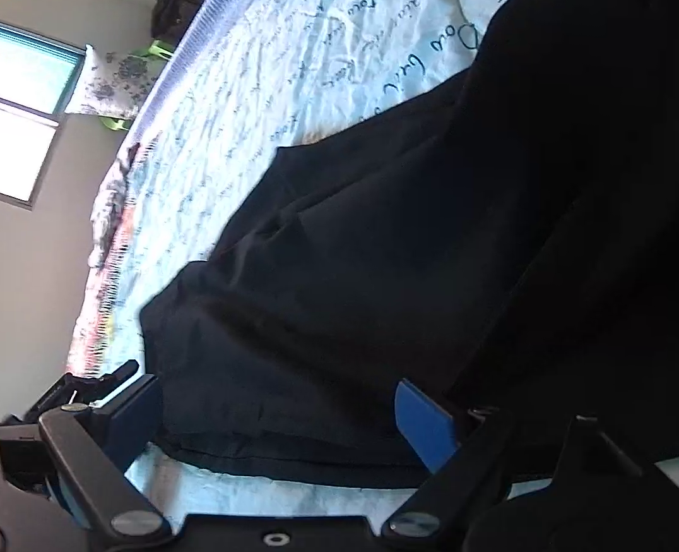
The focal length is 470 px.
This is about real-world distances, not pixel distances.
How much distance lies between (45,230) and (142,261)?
180.6 centimetres

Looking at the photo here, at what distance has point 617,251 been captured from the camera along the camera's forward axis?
0.137 m

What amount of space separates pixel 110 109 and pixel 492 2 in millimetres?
2569

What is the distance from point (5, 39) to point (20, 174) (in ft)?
3.324

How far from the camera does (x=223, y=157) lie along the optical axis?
1.849 feet

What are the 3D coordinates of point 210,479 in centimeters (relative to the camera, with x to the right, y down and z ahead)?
(-9.9, 16.2, 34.0)

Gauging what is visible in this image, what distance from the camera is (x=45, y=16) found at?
2.305m

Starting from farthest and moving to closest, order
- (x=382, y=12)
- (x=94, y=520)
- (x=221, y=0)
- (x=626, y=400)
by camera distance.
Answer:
(x=221, y=0), (x=382, y=12), (x=626, y=400), (x=94, y=520)

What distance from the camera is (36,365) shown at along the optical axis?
1.954 metres

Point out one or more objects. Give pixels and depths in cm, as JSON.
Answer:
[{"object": "pants", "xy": [433, 281], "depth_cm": 20.7}, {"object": "patterned pillow", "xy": [110, 83], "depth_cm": 223.0}]

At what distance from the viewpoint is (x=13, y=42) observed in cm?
216.8

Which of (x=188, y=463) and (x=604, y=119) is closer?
(x=604, y=119)

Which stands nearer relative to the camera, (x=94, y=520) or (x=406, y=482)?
(x=94, y=520)

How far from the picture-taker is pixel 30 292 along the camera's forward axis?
6.596 ft

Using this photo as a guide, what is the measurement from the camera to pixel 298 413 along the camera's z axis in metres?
0.260

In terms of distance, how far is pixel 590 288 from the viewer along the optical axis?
143 mm

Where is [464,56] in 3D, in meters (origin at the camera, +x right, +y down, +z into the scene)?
(0.071, -0.119, 0.231)

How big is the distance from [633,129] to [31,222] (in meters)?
2.599
